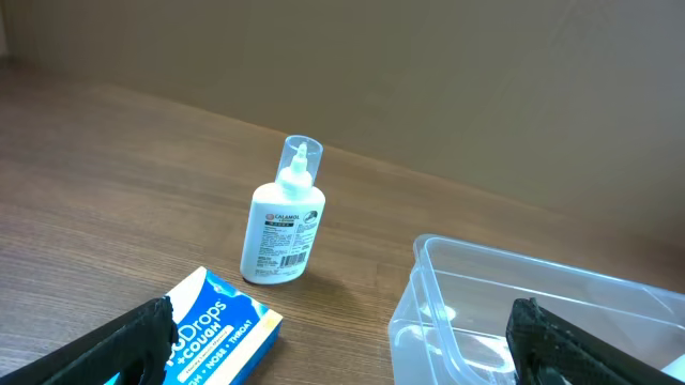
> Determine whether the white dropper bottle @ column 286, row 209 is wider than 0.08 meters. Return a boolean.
false
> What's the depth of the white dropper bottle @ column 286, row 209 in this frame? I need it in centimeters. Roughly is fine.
27 centimeters
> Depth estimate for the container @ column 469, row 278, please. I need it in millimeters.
298 millimeters
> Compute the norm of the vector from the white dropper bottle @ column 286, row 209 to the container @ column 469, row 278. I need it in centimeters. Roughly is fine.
17 centimeters
